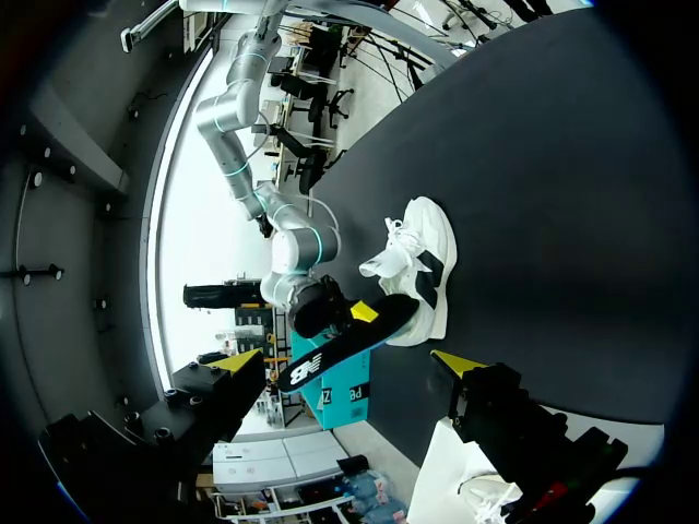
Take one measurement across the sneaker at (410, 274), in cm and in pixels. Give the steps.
Physical size ~ 15.7 cm
Endpoints: (380, 286), (457, 257)
Size in the image = sqrt((457 - 380)**2 + (286 - 257)**2) = 82 px
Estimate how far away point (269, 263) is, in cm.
331.6
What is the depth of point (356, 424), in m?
2.304
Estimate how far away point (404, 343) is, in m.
0.405
